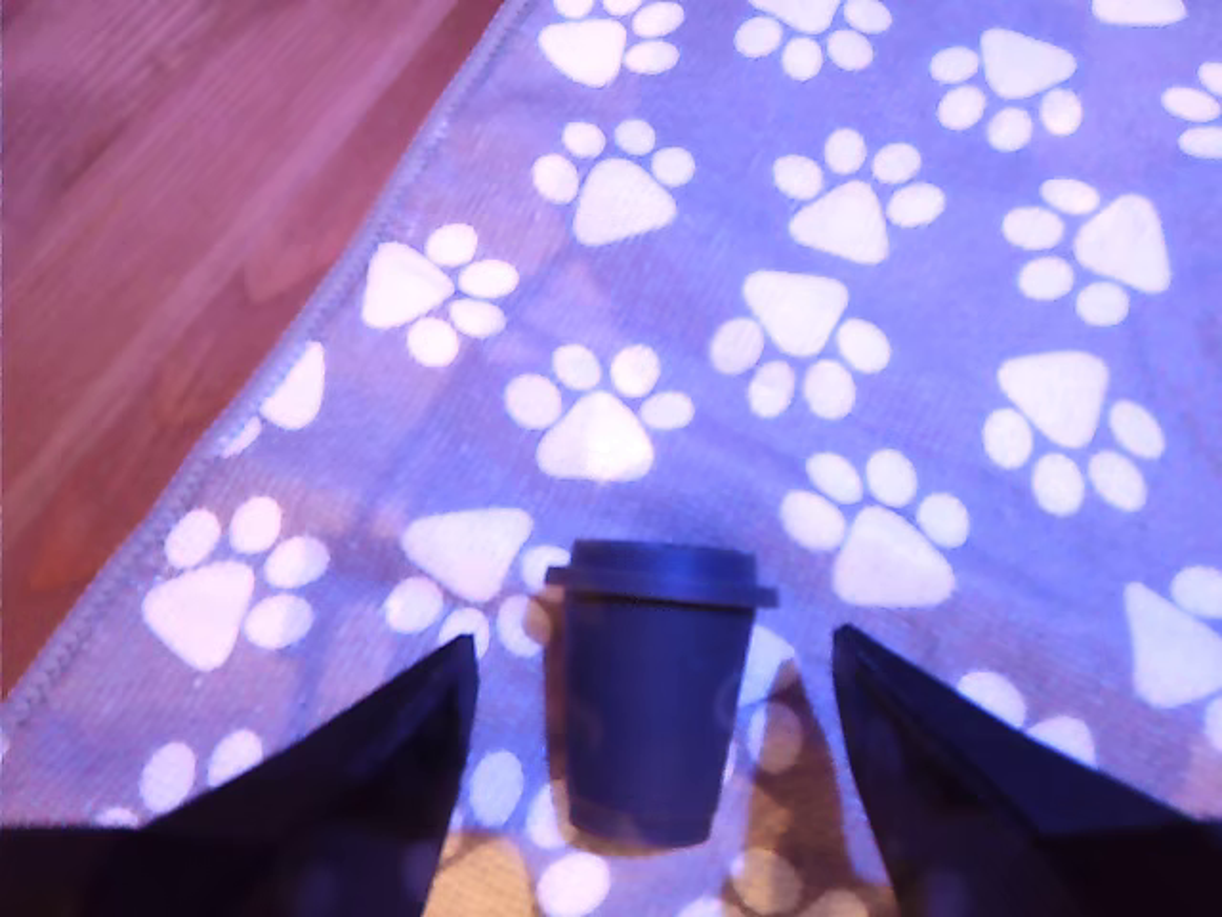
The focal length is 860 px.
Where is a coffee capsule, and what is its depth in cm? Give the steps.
Location: (648, 688)
Opposite edges: (643, 850), (661, 543)
Size in pixels = √((661 − 643)² + (850 − 543)²) = 308 px
Physical size ≈ 4.3 cm
Distance from the camera = focal length × physical size / size in pixels = 860 × 4.3 / 308 = 12.0 cm
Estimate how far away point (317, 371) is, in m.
0.169
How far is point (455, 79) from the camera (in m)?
0.190
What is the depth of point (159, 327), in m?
0.178
